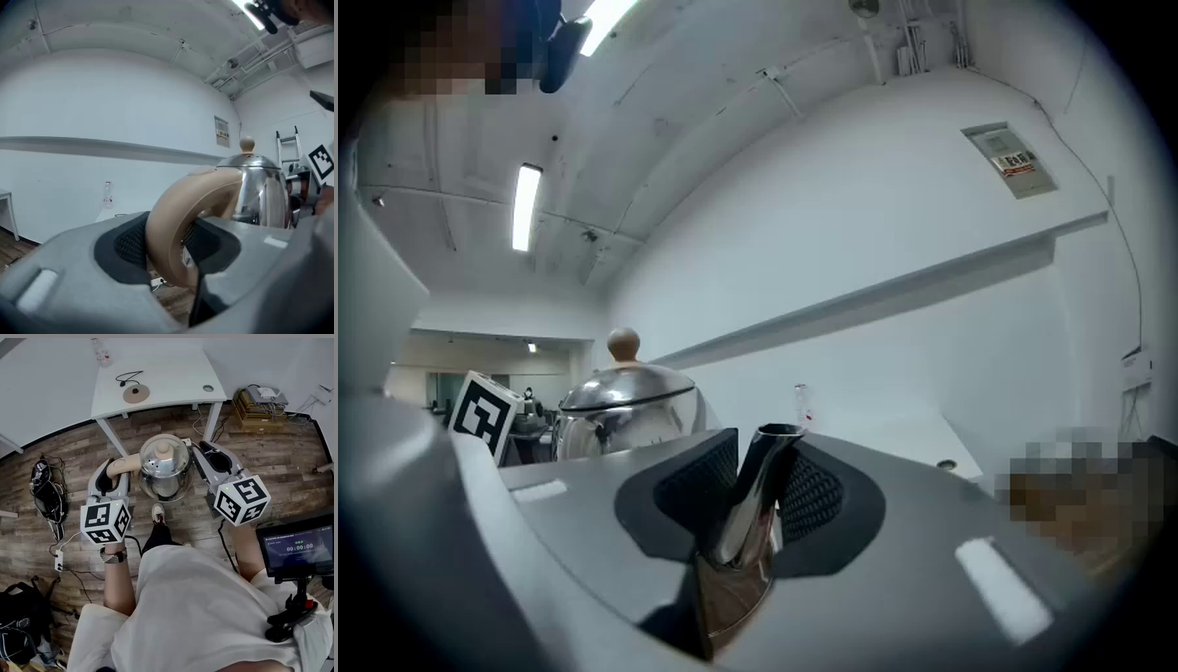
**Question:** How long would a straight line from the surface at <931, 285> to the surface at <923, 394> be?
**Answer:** 57.2 centimeters

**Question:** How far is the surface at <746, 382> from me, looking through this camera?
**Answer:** 143.0 centimeters

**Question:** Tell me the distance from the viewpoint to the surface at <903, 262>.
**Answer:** 80.0 centimeters

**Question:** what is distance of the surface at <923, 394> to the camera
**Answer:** 83.5 centimeters

